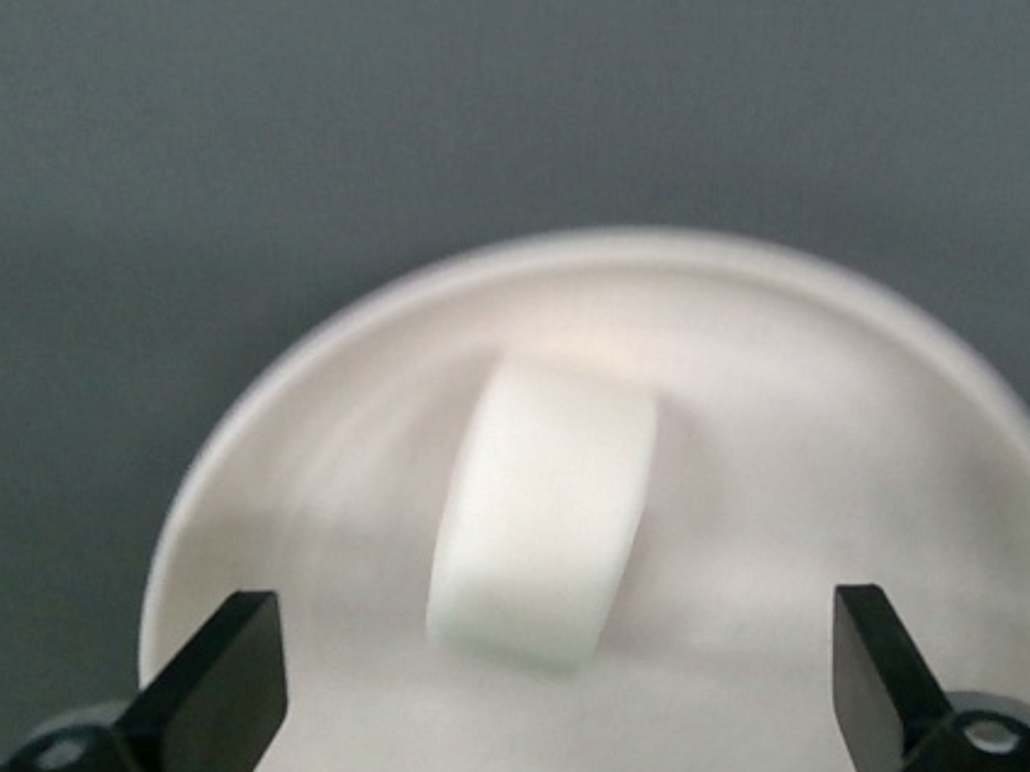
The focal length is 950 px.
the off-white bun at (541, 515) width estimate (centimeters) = 4
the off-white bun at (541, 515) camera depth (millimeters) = 185
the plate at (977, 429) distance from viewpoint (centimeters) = 19
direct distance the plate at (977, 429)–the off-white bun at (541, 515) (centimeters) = 9
